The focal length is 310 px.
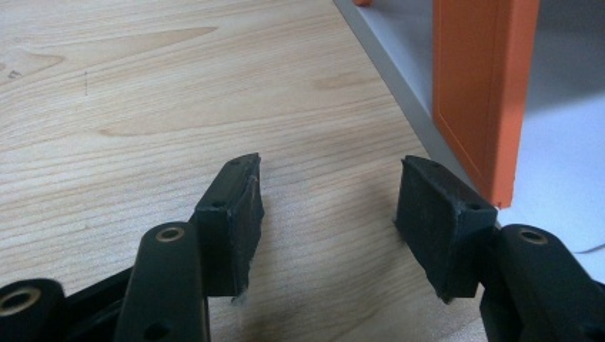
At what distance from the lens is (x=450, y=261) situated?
70mm

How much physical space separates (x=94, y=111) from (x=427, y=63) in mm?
141

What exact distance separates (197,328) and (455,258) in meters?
0.056

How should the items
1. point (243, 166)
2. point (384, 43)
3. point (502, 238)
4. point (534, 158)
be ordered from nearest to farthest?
point (502, 238) < point (243, 166) < point (534, 158) < point (384, 43)

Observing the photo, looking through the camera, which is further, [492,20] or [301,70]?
[301,70]

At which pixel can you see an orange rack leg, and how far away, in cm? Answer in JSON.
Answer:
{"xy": [484, 91], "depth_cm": 8.5}

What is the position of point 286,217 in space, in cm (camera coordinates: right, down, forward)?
(-0.5, 1.6, 10.7)

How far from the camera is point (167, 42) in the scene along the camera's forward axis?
0.150 metres

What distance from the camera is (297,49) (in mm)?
148

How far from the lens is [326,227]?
10.5 centimetres

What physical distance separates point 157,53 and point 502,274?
0.518 feet

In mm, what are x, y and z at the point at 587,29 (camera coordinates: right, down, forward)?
(135, -67, 145)

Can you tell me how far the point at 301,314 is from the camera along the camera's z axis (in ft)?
0.302

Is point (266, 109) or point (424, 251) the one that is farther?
point (266, 109)

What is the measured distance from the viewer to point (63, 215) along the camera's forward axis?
0.106 m

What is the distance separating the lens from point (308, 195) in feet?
0.363

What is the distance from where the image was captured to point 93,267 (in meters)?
0.098
